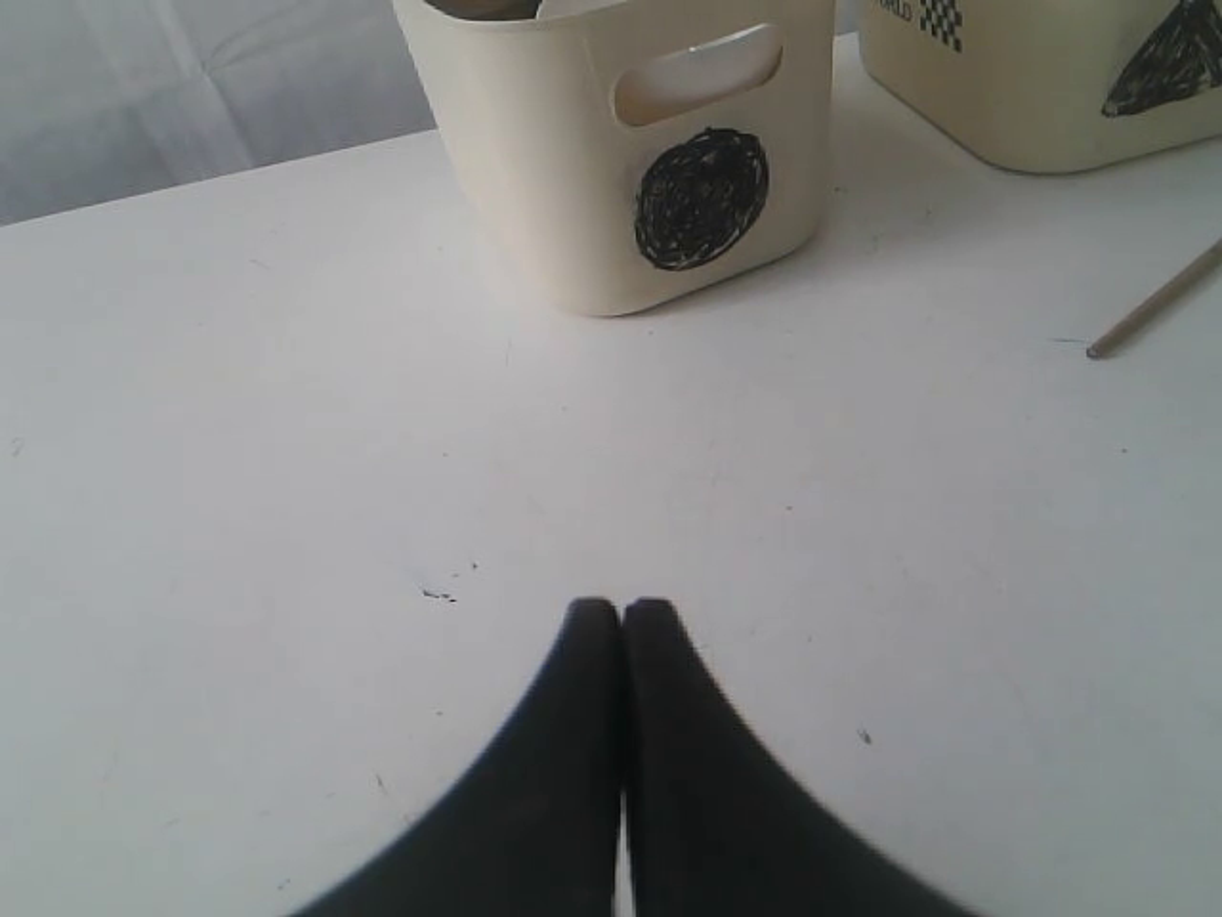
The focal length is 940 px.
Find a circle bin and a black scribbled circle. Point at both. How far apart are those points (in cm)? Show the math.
Circle bin: pixel (638, 142), depth ~ 39.1 cm
Black scribbled circle: pixel (701, 195), depth ~ 42.0 cm
Difference across the image ~ 3.3 cm
Depth difference = 42.0 - 39.1 = 2.9 cm
Distance = sqrt(difference across the image**2 + depth difference**2) = sqrt(3.3**2 + 2.9**2) = 4.4 cm
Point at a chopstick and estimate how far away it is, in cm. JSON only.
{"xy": [1211, 258], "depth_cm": 41.2}
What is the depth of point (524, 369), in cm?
43.3
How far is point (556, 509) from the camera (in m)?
0.35
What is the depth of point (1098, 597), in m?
0.28
